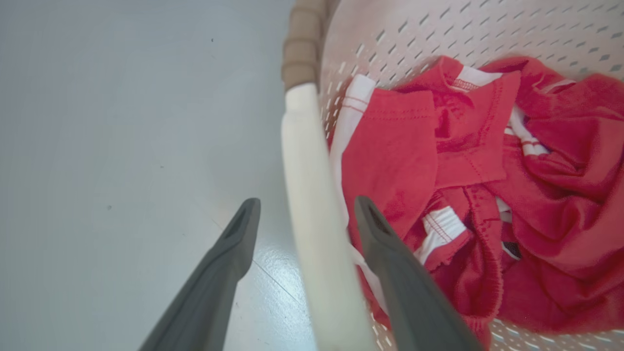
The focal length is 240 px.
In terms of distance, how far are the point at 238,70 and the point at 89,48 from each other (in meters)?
0.11

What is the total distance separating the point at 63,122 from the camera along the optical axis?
160mm

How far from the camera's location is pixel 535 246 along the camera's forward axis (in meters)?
0.14

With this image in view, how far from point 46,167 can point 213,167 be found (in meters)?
0.12

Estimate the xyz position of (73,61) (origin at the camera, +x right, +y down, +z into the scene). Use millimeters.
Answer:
(-172, -91, 161)

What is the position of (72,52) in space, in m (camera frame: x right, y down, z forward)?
(-0.173, -0.097, 0.161)

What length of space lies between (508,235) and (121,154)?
0.28m

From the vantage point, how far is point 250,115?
184 mm

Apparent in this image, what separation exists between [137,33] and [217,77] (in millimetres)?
65

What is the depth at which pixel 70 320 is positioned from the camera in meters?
0.17

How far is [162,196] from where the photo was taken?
17.7 cm

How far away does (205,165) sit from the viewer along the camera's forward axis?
18.1cm

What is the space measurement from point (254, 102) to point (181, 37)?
7.0 centimetres

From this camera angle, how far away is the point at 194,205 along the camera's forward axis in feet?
0.59

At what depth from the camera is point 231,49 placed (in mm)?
178

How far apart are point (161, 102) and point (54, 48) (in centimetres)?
8.8

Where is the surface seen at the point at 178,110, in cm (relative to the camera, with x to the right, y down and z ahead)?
(-9.8, -5.6, 17.3)

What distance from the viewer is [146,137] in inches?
6.68
